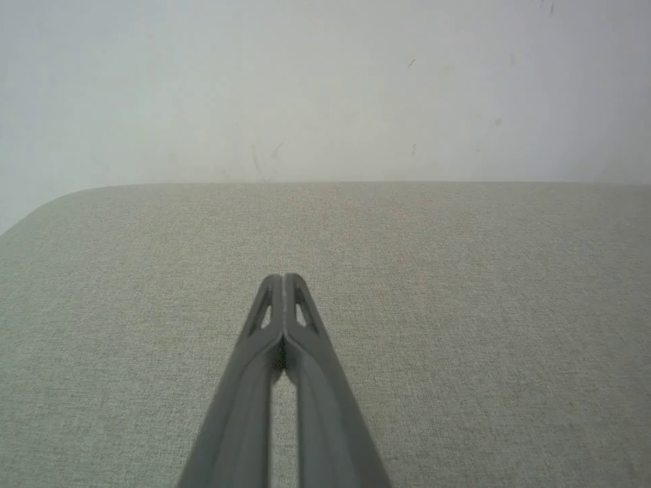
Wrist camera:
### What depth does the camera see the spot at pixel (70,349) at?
Approximately 20.8 cm

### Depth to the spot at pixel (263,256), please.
Approximately 30.6 cm

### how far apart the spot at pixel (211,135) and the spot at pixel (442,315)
Approximately 50.5 cm

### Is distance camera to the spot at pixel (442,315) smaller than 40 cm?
Yes

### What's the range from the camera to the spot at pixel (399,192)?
Approximately 42.8 cm

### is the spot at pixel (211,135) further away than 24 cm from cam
Yes

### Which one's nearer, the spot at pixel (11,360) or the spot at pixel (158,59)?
The spot at pixel (11,360)

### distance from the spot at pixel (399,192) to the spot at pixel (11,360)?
Approximately 40.9 cm

